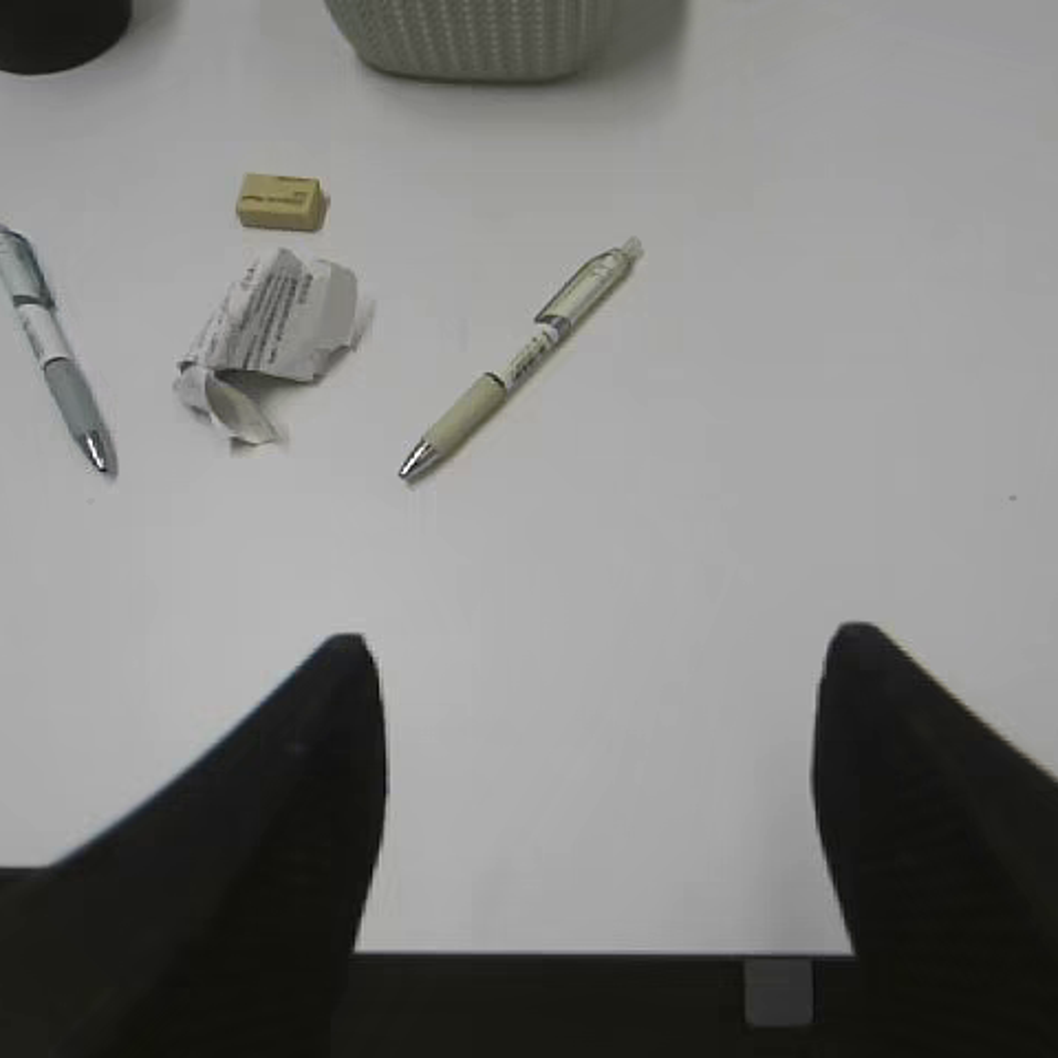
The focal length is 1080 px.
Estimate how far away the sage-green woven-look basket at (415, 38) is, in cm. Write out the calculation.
Physical size ≈ 11.6 cm
Edge pixels: (349, 40), (605, 40)
Apparent size = 605 - 349 = 256 px
Distance = focal length × physical size / apparent size = 1080 × 11.6 / 256 = 48.9 cm
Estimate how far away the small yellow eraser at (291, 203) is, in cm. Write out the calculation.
Physical size ≈ 3.5 cm
Edge pixels: (239, 199), (325, 206)
Apparent size = √((325 - 239)² + (206 - 199)²) = 86 px
Distance = focal length × physical size / apparent size = 1080 × 3.5 / 86 = 44.0 cm
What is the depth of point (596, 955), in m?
0.329
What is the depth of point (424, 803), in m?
0.349
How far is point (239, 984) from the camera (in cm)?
7.6
